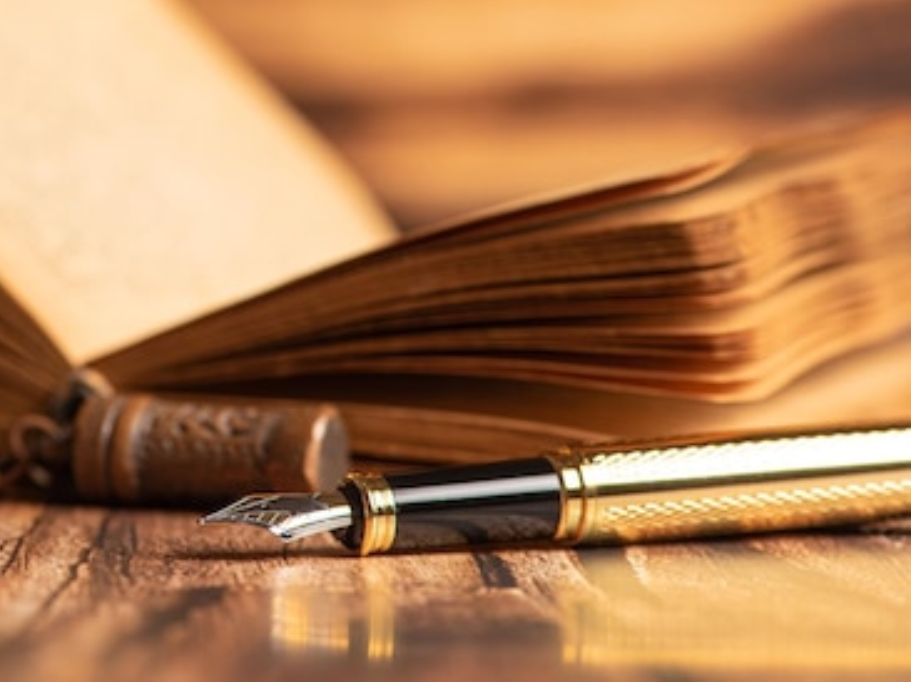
Need the farther of the yellowed book page near (36, 98) and the pen nib from the camera.
=> The yellowed book page
How far would I have to move to get from the yellowed book page near (36, 98) to the pen nib near (289, 513) in a straight line?
=> 139 mm
